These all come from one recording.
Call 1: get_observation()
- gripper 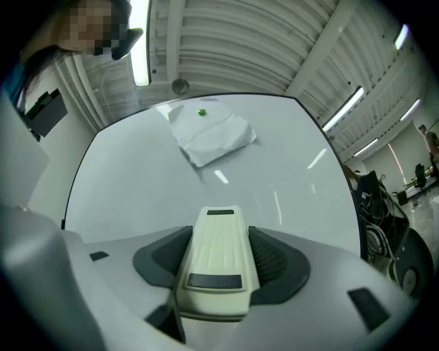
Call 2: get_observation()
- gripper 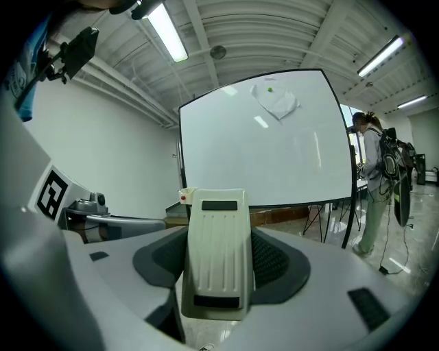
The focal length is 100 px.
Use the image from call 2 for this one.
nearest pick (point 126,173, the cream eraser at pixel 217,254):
cream eraser at pixel 217,254
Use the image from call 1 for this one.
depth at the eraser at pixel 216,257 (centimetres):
7
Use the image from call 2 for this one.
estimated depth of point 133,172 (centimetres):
165
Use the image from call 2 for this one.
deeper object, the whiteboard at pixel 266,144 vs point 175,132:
point 175,132
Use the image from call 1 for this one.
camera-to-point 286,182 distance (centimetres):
20
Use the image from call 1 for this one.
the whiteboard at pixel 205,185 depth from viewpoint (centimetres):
21
